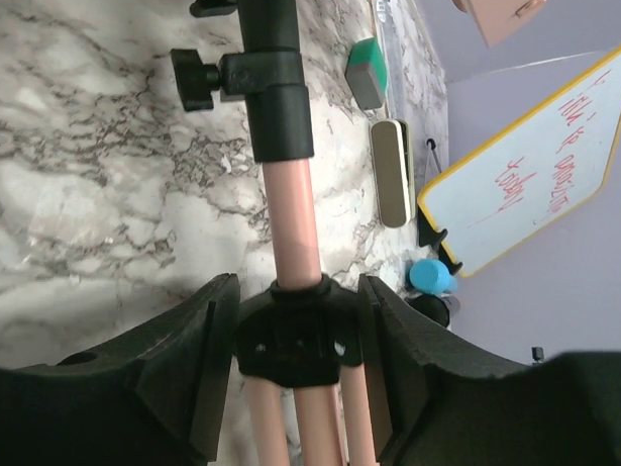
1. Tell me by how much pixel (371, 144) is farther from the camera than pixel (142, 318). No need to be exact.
23 cm
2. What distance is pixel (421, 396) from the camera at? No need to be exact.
6 cm
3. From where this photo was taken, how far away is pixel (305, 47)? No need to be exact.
27 cm
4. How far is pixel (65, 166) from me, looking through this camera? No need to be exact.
13 cm
